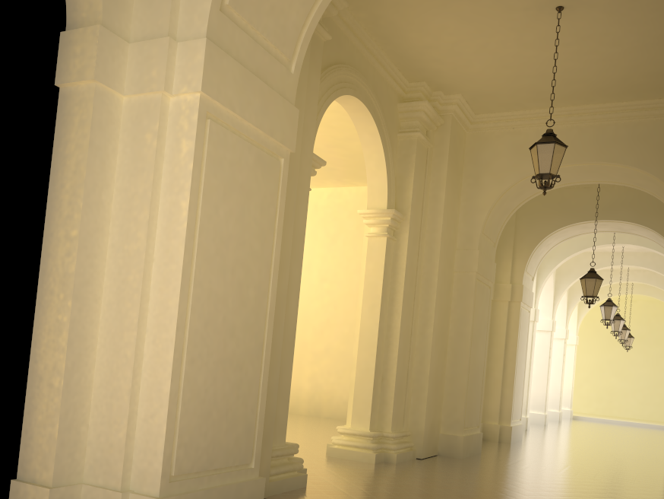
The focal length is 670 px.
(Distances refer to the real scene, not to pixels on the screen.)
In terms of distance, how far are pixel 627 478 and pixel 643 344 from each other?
2623 cm

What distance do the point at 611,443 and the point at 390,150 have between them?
12.5 metres

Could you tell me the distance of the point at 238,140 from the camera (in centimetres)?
588

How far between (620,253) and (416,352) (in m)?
15.4

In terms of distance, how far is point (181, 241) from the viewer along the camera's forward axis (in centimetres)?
524

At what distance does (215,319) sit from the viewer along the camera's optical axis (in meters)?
5.56

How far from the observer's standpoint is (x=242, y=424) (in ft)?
19.3

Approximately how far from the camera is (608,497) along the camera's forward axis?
9247mm

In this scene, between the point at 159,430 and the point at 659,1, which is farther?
the point at 659,1

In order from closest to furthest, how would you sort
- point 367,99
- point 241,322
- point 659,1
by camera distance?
point 241,322 → point 659,1 → point 367,99

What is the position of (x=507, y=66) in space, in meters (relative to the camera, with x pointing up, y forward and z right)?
(2.91, 11.22, 2.84)

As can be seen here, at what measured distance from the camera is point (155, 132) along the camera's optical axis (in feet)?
17.8

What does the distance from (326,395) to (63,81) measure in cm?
1441

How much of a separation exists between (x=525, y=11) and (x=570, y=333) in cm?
2500

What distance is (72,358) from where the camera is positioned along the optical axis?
200 inches

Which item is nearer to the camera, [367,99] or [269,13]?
[269,13]

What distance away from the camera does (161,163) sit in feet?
17.9

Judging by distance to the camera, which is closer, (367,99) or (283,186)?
(283,186)

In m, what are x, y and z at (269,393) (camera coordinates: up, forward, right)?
(-1.58, 7.19, -0.69)

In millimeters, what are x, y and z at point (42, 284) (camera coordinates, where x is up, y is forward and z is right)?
(-276, 5287, -2294)

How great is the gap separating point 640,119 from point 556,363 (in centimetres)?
1815

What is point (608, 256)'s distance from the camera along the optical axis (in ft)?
80.8

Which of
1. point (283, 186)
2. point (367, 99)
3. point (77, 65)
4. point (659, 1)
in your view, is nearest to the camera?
point (77, 65)
